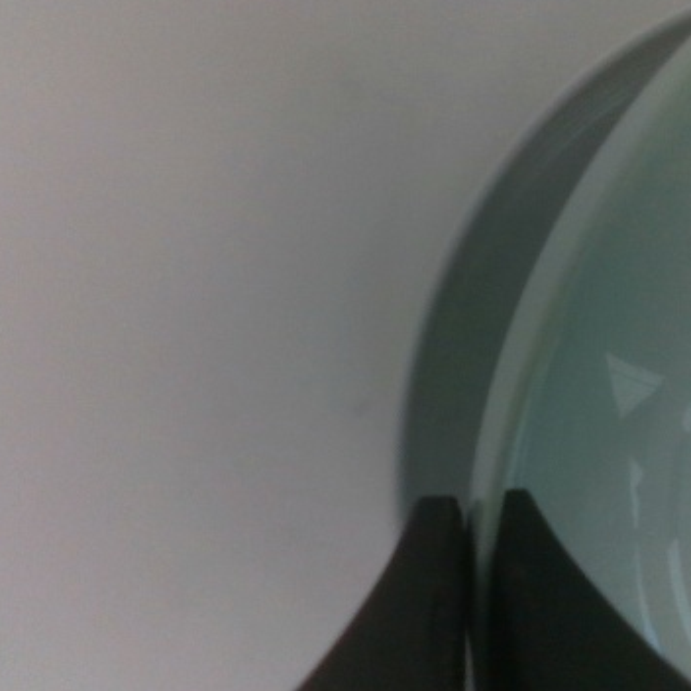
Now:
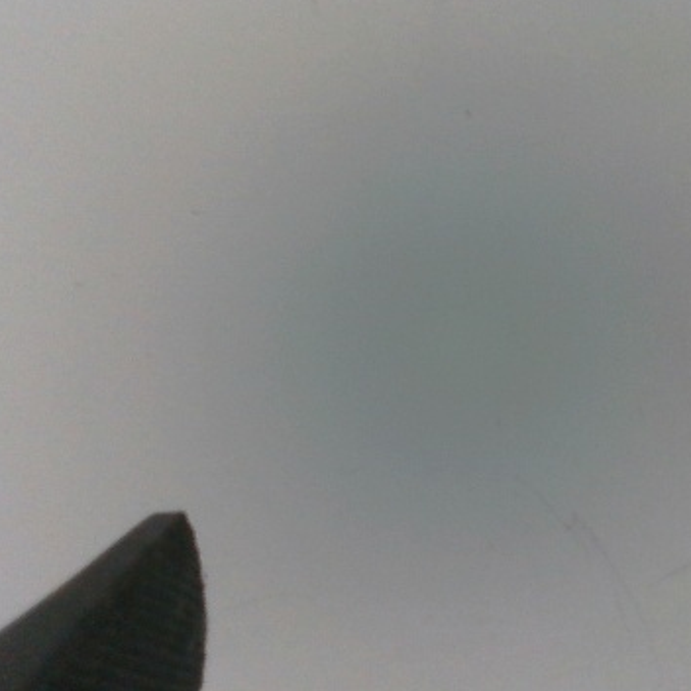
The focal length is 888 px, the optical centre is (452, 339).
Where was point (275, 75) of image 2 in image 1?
out of view
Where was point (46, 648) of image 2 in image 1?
on the gripper
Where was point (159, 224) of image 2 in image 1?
out of view
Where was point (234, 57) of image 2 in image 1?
out of view
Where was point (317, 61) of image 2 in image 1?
out of view
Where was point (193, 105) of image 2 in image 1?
out of view
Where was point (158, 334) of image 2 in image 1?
out of view
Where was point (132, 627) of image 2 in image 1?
on the gripper
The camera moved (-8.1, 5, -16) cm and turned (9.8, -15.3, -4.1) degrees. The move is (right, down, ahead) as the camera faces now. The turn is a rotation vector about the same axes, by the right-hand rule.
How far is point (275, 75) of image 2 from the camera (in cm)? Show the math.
Match in image 1: out of view, so can't triangulate
Depth ~ 34.2 cm
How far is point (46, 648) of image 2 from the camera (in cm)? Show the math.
Match in image 1: it moves with the camera, so can't triangulate
Depth ~ 8.3 cm
